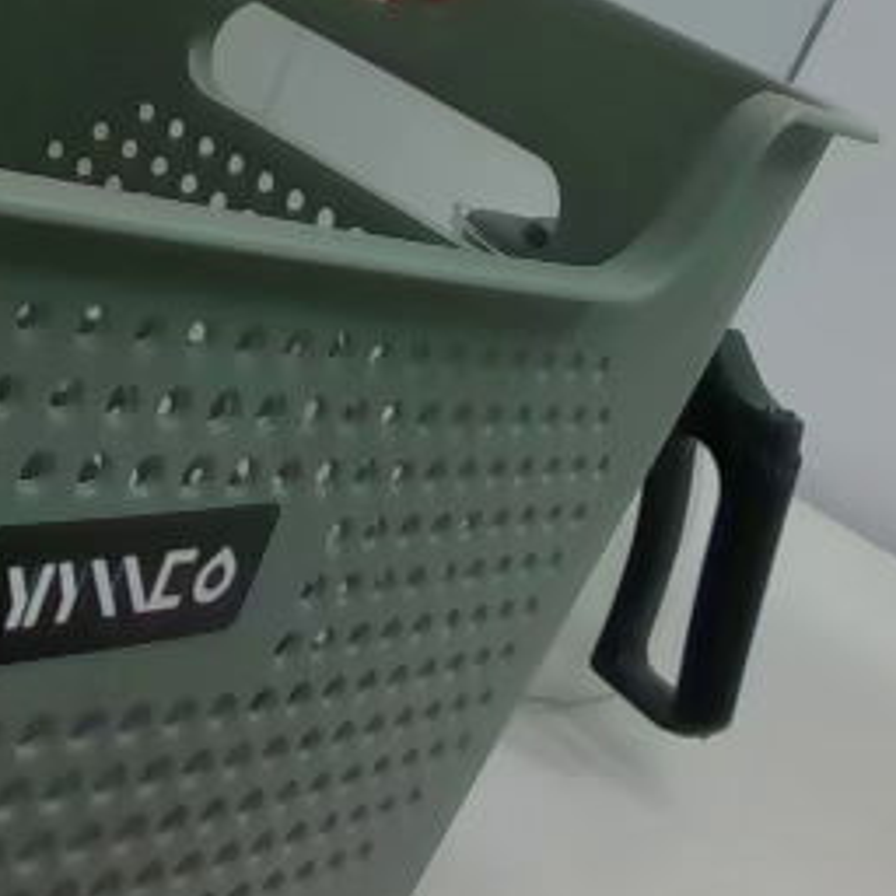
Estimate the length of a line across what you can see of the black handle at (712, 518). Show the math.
True span ≈ 9.8 cm
Endpoints: (652, 718), (757, 373)
Span in the image = √((757 − 652)² + (718 − 373)²) = 361 px
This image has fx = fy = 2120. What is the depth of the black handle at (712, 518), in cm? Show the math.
Distance = focal length × true span ÷ span in the image = 2120 × 9.8 ÷ 361 = 57.6 cm
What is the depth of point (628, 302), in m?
0.340
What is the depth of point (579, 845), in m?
0.538
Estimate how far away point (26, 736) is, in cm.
29.5
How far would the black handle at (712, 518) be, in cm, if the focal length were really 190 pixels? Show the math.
Distance = focal length × true span ÷ span in the image = 190 × 9.8 ÷ 361 = 5.2 cm
